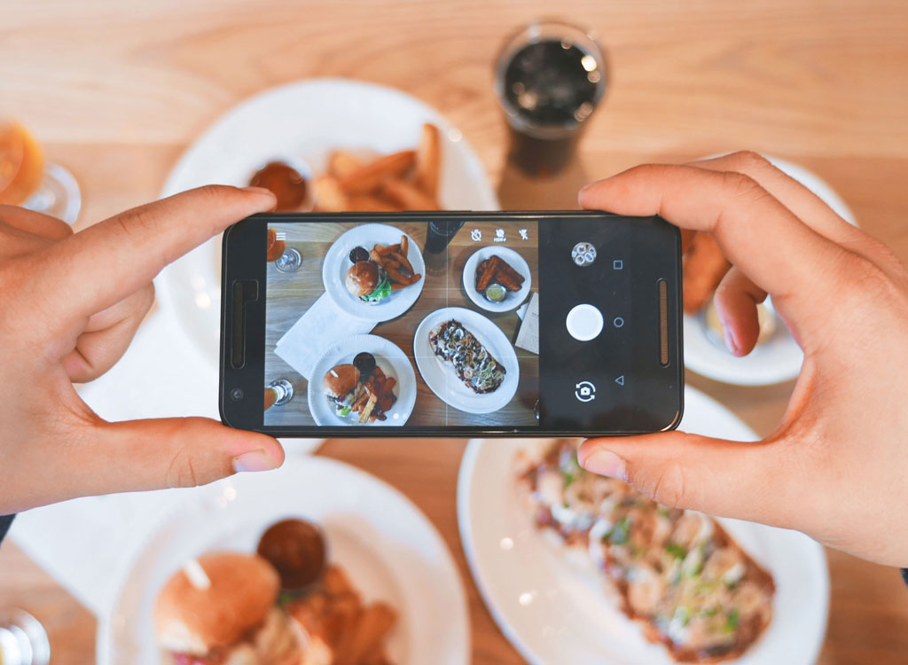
To fit around the drinking glass @ column 547, row 91, the fingers should spread 8 centimetres.
The scene depth at the white napkin @ column 129, row 516 is 63 centimetres.
Tip to tip, the round white plate @ column 308, row 141 measures about 24 centimetres.
Going straight from the round white plate @ column 308, row 141 to the sesame-free bun @ column 215, row 603 covers 34 centimetres.
The maximum extent of the sesame-free bun @ column 215, row 603 is roughly 9 centimetres.
A straight line from the drinking glass @ column 547, row 91 to the white napkin @ column 129, row 516 would be 45 centimetres long.
